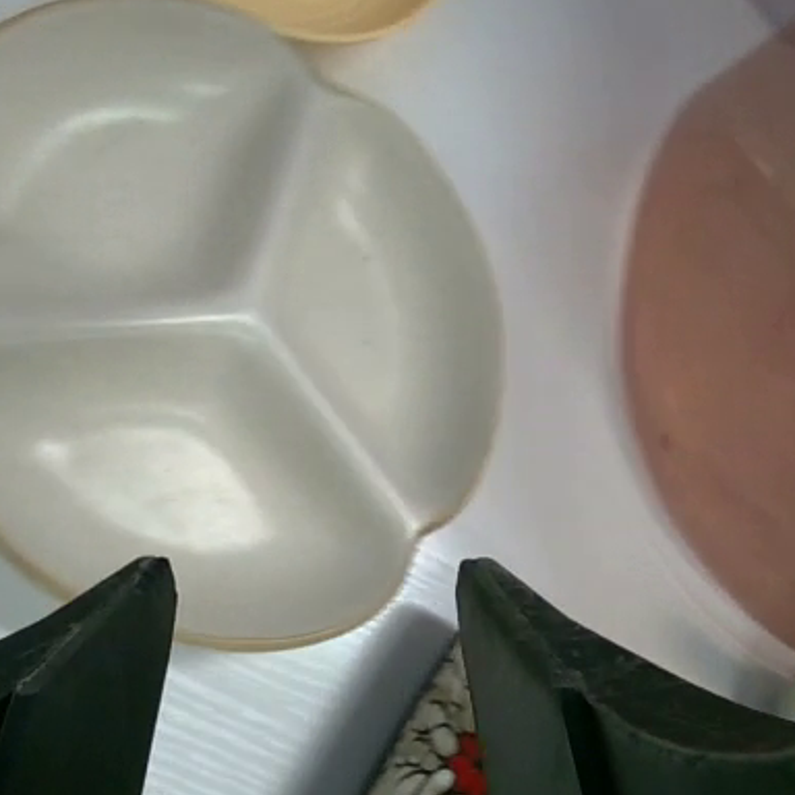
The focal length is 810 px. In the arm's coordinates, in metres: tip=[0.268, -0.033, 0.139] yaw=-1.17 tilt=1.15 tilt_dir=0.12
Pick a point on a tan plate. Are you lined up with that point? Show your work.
Tan plate: at (307, 7)
Going straight down, the gripper lands at: (114, 600)
Offset right in the image ≈ 0.063 m
Offset up in the image ≈ 0.235 m
Image right, in the arm's axes = (cos(yaw), sin(yaw)) = (cos(-1.17), sin(-1.17)) = (0.390, -0.921)
Image up, in the arm's axes = (-sin(yaw), cos(yaw)) = (0.921, 0.390)
Move = offset right × image right + offset up × image up = 0.063 × (0.390, -0.921) + 0.235 × (0.921, 0.390) = (0.241, 0.034) m
Goal = tip + move = (0.268, -0.033) + (0.241, 0.034) = (0.509, 0.001) m
Length of the move = √(0.241² + 0.034²) = 0.243 m
Lined up (within 0.02 m)? 0.243 ≥ 0.02, so no
